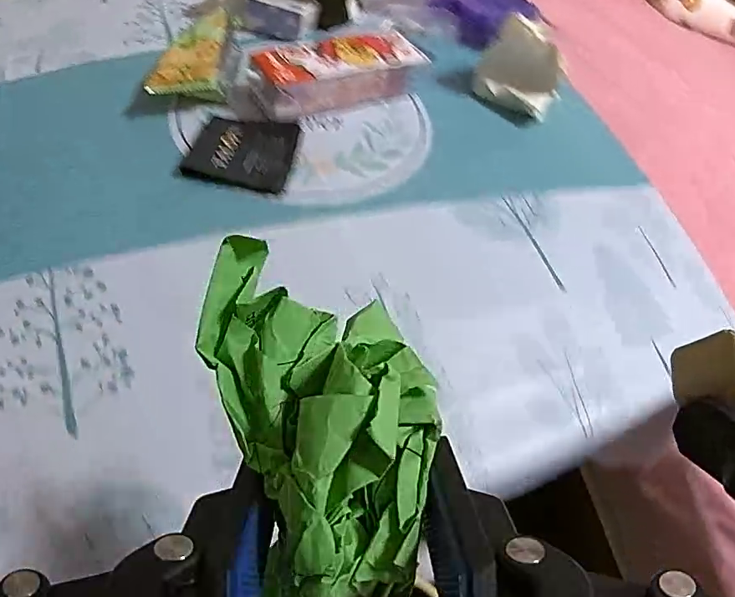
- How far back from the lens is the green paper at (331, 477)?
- 9.0 centimeters
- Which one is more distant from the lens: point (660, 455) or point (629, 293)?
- point (660, 455)
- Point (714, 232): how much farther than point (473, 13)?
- 18.2 centimeters
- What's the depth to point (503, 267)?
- 33.5 centimeters
